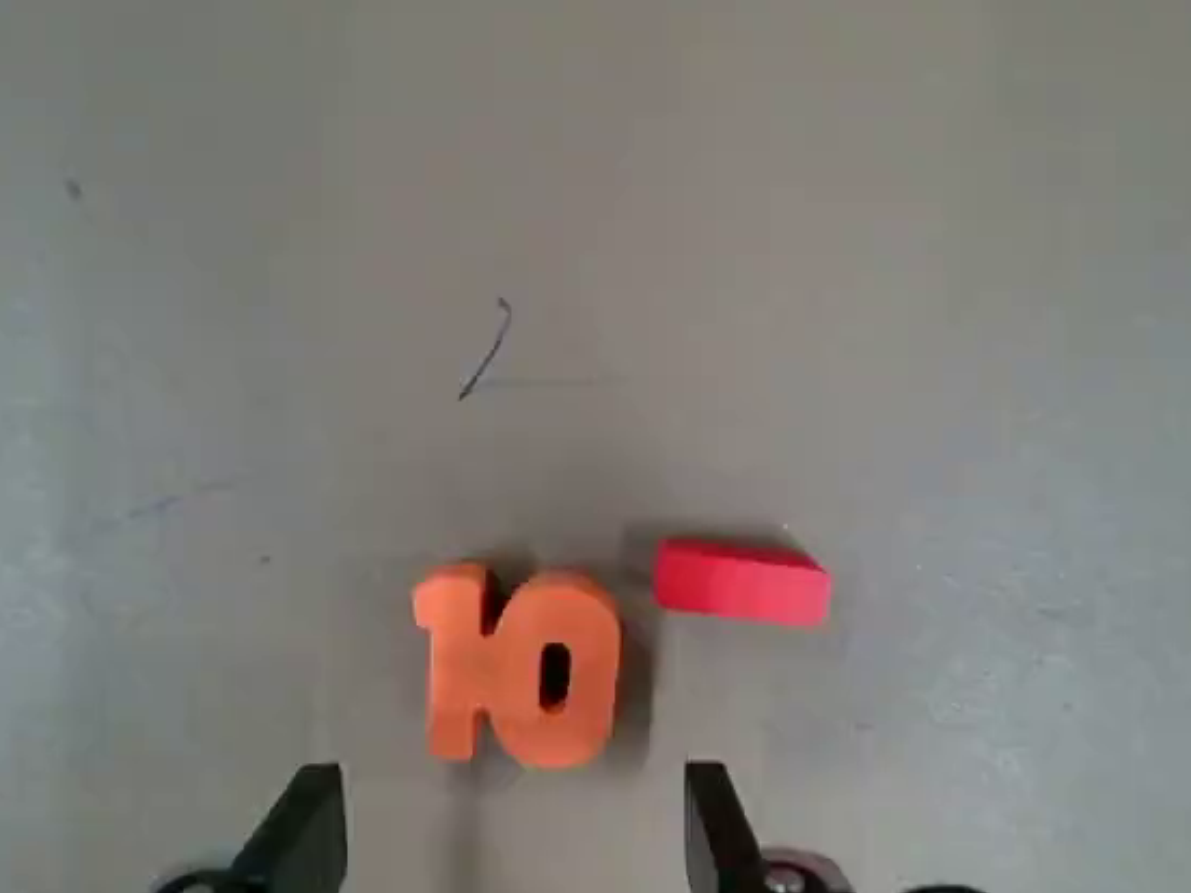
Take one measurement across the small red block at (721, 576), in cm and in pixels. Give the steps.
Real span ~ 3.3 cm
Edges: (651, 569), (831, 589)
Span in the image = sqrt((831 - 651)**2 + (589 - 569)**2) = 181 px
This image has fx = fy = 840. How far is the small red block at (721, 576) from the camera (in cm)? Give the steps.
Depth = focal length * real span / span in the image = 840 * 3.3 / 181 = 15.3 cm
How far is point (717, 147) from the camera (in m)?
0.15
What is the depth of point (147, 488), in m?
0.17
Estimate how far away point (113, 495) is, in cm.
16.8
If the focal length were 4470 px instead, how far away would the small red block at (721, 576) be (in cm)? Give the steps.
Depth = focal length * real span / span in the image = 4470 * 3.3 / 181 = 81.5 cm
